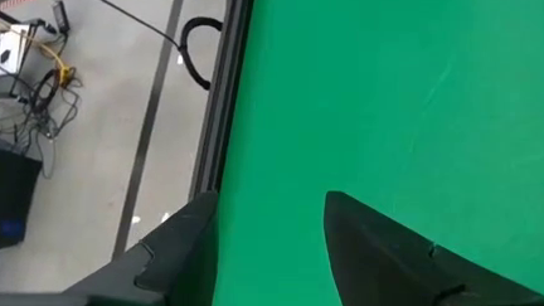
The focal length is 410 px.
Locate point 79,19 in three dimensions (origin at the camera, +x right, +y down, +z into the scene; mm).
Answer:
(-1267, -880, 2566)

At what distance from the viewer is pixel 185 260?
0.066m

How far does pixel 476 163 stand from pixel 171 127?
1583mm

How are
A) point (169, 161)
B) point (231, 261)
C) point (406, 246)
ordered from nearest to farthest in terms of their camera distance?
point (406, 246)
point (231, 261)
point (169, 161)

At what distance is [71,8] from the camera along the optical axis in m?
2.689

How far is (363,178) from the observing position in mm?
299

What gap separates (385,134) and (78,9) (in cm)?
287.1

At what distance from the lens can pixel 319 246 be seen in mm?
300

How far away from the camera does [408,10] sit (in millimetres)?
319

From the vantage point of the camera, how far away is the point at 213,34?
1.678 m

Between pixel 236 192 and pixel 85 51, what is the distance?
241.6 centimetres

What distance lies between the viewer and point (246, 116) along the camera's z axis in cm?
37.2

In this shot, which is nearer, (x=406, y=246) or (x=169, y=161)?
(x=406, y=246)

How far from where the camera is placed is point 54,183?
6.905 ft

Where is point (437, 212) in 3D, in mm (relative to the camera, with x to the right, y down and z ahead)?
(104, 37, 267)

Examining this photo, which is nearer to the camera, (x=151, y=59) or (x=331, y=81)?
(x=331, y=81)

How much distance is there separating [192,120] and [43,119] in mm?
1235

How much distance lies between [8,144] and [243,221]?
2436mm

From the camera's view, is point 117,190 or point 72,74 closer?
point 117,190

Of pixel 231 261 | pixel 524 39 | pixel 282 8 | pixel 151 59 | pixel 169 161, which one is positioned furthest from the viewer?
pixel 151 59

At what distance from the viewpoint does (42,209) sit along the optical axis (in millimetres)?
2093

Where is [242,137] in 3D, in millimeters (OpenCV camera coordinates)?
(-27, -14, 367)

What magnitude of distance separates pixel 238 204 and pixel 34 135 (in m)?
2.427
